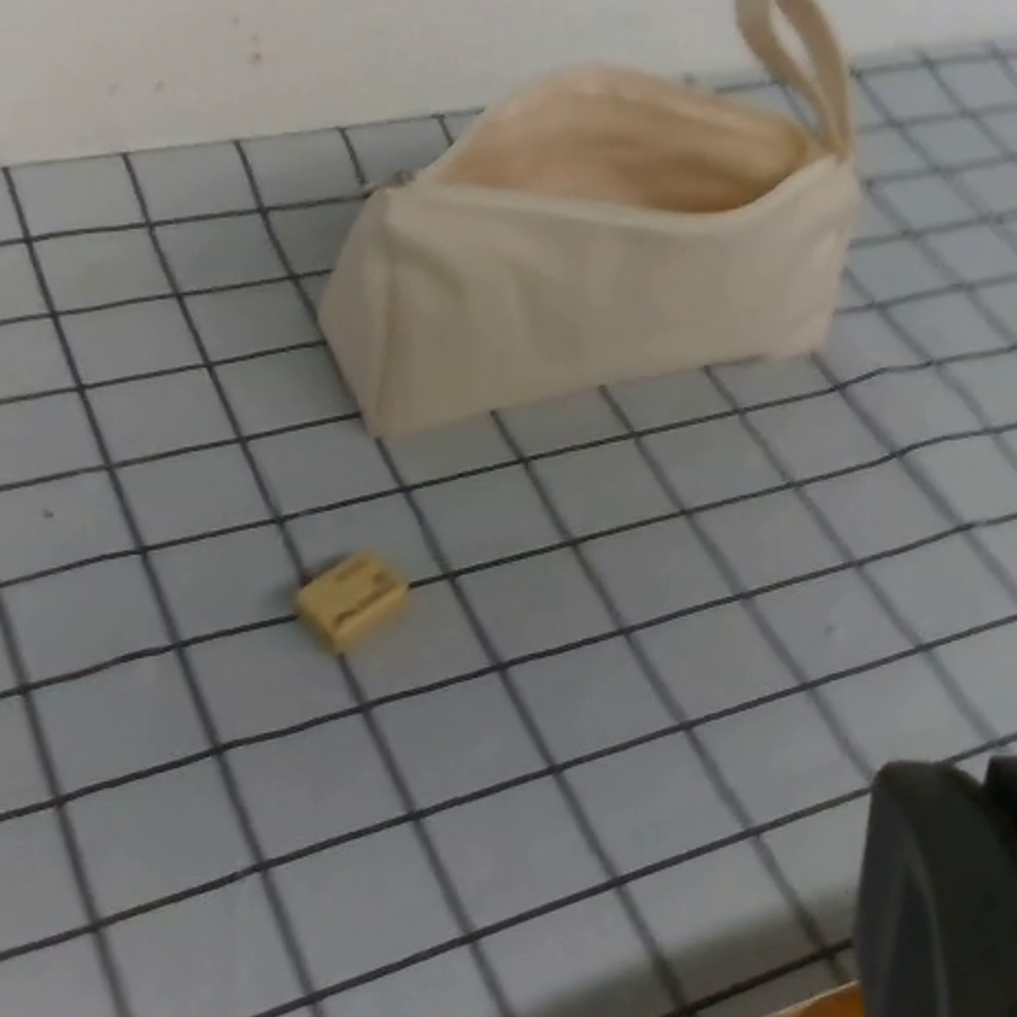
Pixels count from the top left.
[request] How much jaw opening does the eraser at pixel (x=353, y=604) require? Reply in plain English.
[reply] The eraser at pixel (x=353, y=604): about 2.7 centimetres.
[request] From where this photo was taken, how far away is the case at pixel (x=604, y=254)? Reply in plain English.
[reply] Roughly 46.4 centimetres from the viewpoint.
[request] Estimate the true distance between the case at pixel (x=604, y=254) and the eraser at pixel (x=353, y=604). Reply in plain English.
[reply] About 14.9 centimetres.
